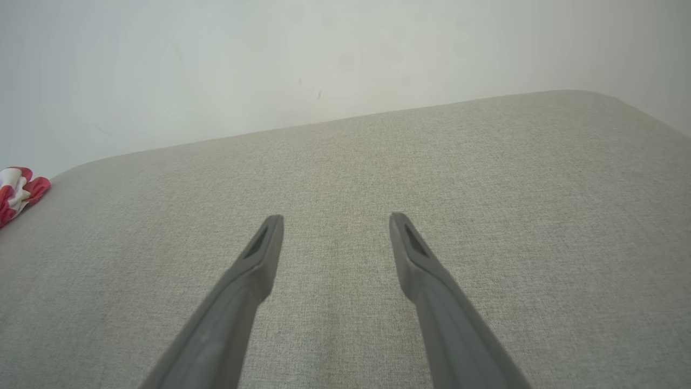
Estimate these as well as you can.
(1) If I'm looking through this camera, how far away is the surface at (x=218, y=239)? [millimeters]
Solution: 249 millimeters.
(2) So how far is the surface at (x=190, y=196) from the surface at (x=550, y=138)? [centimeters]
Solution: 41.3 centimeters.
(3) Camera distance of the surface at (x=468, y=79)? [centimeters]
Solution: 53.1 centimeters.
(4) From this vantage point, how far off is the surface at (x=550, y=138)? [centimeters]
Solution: 28.2 centimeters.
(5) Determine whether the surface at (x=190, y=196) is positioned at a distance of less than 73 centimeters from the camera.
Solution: Yes.
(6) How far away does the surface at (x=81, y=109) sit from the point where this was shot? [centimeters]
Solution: 64.3 centimeters.
